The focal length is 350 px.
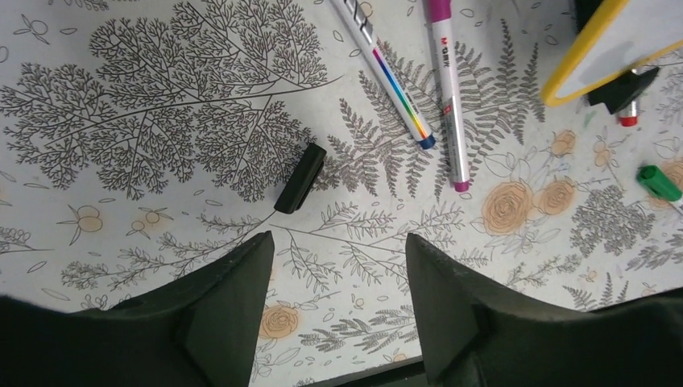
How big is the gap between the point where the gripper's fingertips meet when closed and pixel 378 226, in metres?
0.077

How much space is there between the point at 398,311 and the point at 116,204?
0.624ft

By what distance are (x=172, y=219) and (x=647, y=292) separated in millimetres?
395

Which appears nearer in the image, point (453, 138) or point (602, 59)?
point (602, 59)

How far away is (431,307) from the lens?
10.3cm

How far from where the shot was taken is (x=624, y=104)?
0.206 metres

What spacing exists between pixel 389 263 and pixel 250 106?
0.435ft

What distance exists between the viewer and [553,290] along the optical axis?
0.919 ft

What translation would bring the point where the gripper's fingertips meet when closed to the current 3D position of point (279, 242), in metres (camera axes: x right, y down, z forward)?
(-0.037, 0.009, 0.061)

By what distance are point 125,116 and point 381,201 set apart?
145 millimetres

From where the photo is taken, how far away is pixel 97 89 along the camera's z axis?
16.2 cm

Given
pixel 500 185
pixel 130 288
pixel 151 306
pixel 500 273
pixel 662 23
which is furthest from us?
pixel 500 273

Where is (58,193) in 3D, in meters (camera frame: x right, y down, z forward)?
(-0.144, -0.002, 0.173)

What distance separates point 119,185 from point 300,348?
0.506ft

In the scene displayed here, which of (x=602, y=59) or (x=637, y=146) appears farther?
(x=637, y=146)

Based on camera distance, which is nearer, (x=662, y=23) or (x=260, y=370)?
(x=662, y=23)

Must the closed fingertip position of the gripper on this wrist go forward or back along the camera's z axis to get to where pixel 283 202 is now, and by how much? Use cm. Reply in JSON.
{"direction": "forward", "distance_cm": 4.3}

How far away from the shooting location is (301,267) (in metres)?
0.219

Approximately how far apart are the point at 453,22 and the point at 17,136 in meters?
0.226

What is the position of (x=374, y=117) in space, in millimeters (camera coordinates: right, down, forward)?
(17, -45, 197)

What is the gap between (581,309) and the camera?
296 mm

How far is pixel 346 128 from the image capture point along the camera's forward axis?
0.641 feet

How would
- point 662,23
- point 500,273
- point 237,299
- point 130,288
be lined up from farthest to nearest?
point 500,273 → point 130,288 → point 662,23 → point 237,299

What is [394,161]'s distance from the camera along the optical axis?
0.686 ft

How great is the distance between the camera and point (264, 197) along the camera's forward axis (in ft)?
0.650

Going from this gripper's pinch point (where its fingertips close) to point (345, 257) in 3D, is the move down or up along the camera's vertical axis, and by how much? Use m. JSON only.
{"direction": "down", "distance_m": 0.020}

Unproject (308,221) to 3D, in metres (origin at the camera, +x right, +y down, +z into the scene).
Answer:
(-0.021, 0.015, 0.210)
